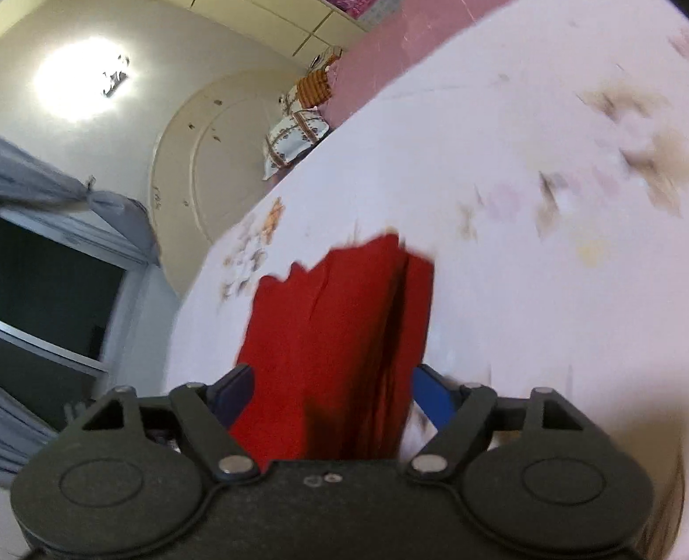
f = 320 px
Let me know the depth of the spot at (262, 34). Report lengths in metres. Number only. 2.02
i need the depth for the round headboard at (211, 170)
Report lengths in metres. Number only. 1.53
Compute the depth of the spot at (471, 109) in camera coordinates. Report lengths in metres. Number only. 0.23
